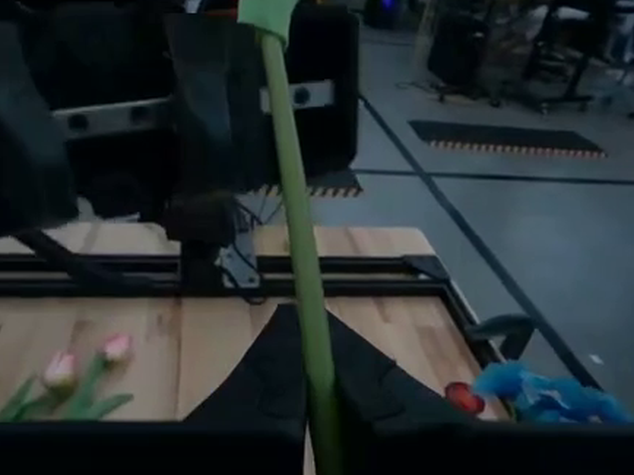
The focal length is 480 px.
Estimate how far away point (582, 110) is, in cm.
394.1
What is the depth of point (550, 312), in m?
1.92
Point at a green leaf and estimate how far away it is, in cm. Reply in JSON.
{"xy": [113, 402], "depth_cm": 51.9}
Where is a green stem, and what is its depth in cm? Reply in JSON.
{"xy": [330, 468], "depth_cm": 7.3}
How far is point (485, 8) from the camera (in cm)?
390.0
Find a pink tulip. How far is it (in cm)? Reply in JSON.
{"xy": [57, 379], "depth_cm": 51.1}
